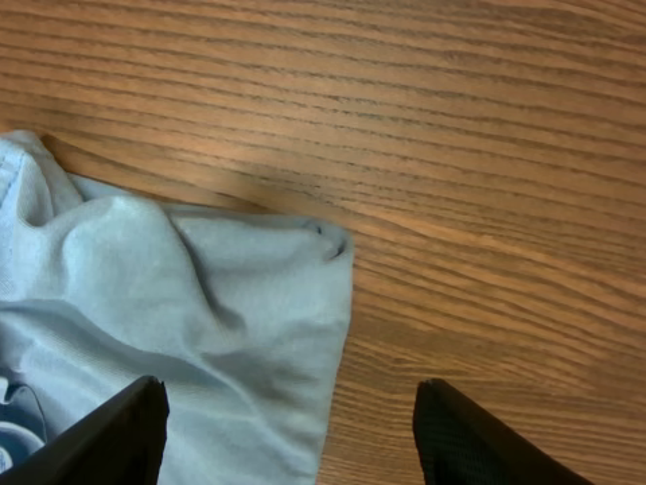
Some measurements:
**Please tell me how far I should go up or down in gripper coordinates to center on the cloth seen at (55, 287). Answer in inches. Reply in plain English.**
Go 1.3 inches down.

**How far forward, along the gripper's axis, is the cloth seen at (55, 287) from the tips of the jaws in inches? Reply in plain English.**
4.1 inches from the fingertips.

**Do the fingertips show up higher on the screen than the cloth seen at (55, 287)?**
No.

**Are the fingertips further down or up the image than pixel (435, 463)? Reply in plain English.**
In the image, the fingertips appear further up.

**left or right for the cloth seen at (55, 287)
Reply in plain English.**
I'd say left.

